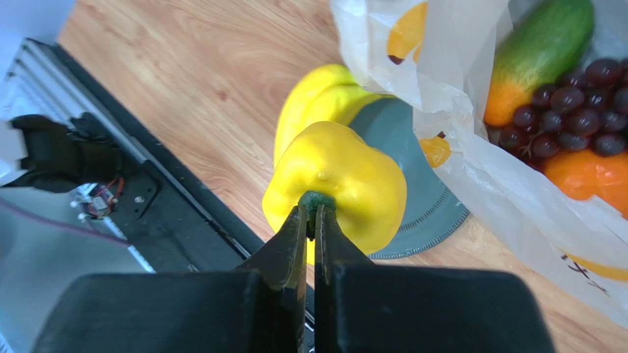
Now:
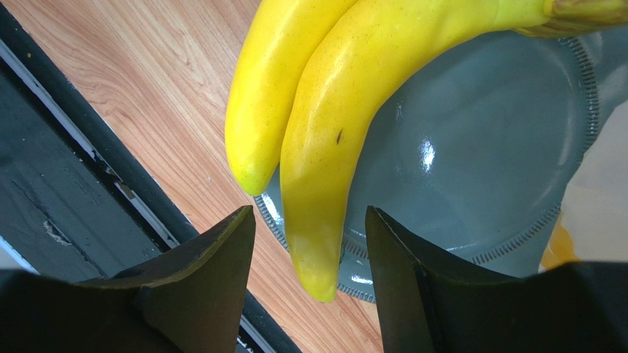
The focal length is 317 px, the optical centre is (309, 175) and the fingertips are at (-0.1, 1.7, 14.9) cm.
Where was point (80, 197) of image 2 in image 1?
[207, 245]
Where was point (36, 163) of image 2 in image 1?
[185, 232]
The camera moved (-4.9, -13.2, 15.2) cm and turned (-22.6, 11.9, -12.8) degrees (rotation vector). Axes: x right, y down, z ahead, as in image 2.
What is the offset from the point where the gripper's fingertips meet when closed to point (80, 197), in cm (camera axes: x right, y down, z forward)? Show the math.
In image 1: (207, 245)
Lens distortion: small
With the camera's turn undone = (207, 245) rotated by (22.6, -11.9, 12.8) degrees = (127, 84)
Shift in y = 84 − 197 = -113 px
Pixels from centre = 84 − 175 = -91 px
Depth = (focal length × move down − pixels from centre × move ahead) ÷ shift = (317 × (-13.2) − (-91) × 15.2) ÷ (-113) = (-4184.4 − (-1383.2)) ÷ (-113) = -2801.2 ÷ (-113) = 24.8 cm
Right of the camera ≈ -18.1 cm
Down from the camera ≈ 1.7 cm
From the fingertips = (right, down, depth) − fingertips = (-18.1, 1.7, 24.8) − (-0.1, 1.7, 14.9) = (-18.0, 0.0, 9.9) cm
Between the fingers? no
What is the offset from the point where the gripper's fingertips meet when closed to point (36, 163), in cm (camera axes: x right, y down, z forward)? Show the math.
In image 1: (185, 232)
Lens distortion: small
With the camera's turn undone = (185, 232) rotated by (22.6, -11.9, 12.8) degrees = (100, 63)
Shift in y = 63 − 163 = -100 px
Pixels from centre = 63 − 175 = -112 px
Depth = (focal length × move down − pixels from centre × move ahead) ÷ shift = (317 × (-13.2) − (-112) × 15.2) ÷ (-100) = (-4184.4 − (-1702.4)) ÷ (-100) = -2482 ÷ (-100) = 24.8 cm
Right of the camera ≈ -21.7 cm
Down from the camera ≈ -0.9 cm
From the fingertips = (right, down, depth) − fingertips = (-21.7, -0.9, 24.8) − (-0.1, 1.7, 14.9) = (-21.6, -2.6, 9.9) cm
Between the fingers? no
